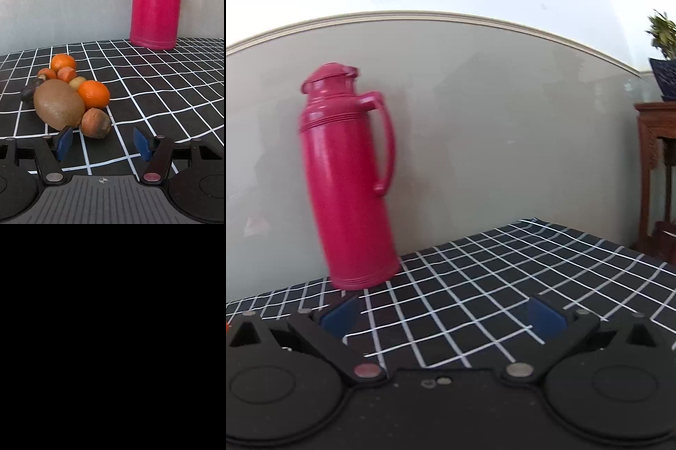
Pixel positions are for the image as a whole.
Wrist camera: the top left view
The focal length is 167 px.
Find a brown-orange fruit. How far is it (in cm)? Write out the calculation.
Pixel: (96, 123)
Edge pixels: (81, 119), (110, 129)
Size in the image = sqrt((110 - 81)^2 + (129 - 119)^2) = 31 px
True size ≈ 3.0 cm
Depth = focal length * true size / size in the image = 167 * 3.0 / 31 = 16.2 cm
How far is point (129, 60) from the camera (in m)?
0.338
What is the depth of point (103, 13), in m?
0.437
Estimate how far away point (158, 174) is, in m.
0.062
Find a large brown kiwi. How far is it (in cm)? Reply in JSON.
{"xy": [59, 105], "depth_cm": 15.7}
